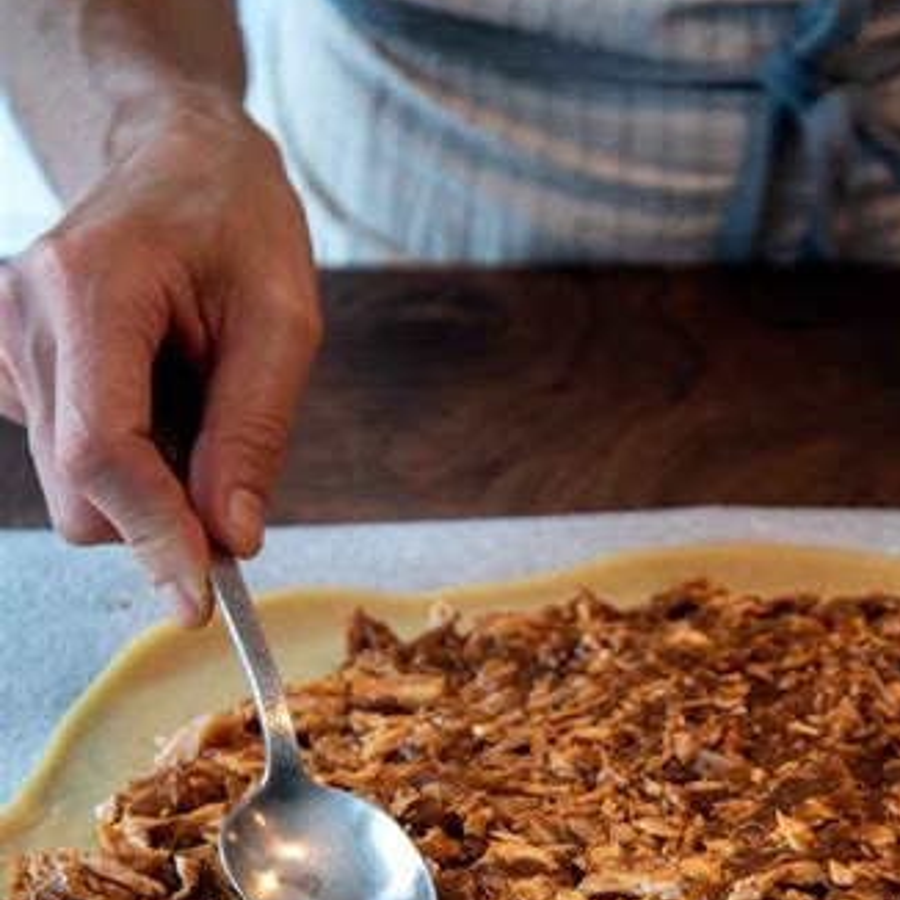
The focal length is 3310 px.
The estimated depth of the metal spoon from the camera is 32 inches.
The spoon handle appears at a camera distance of 32 inches.
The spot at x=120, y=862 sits 32 inches from the camera.
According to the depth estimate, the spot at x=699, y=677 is 34 inches from the camera.
